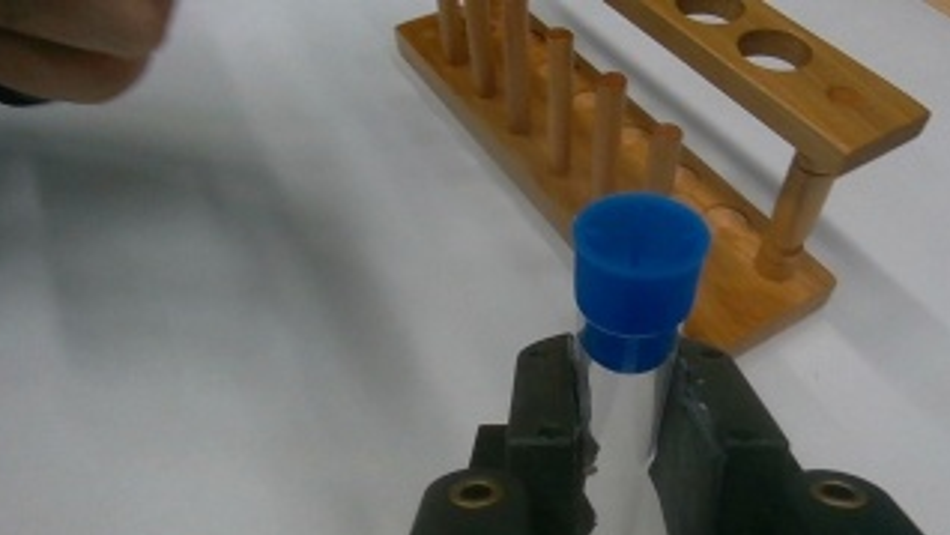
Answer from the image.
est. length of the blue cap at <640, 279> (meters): 0.02
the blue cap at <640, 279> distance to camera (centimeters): 6
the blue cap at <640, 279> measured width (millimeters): 13
